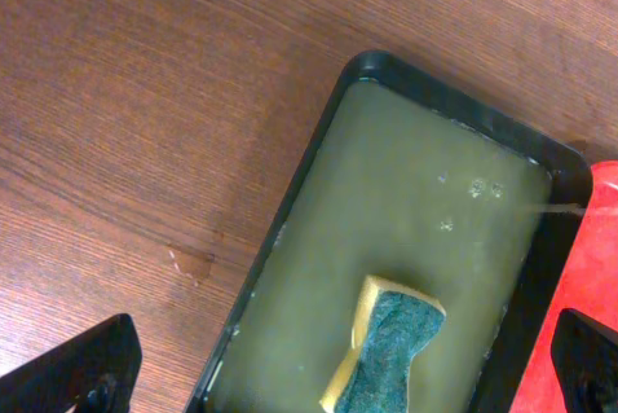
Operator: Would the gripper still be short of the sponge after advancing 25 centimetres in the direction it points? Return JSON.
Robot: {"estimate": false}
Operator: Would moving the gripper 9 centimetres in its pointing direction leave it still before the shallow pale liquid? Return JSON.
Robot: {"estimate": true}
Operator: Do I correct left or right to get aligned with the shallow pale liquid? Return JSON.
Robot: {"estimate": "right"}
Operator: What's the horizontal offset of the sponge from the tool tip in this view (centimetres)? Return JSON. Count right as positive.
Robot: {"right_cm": 3}
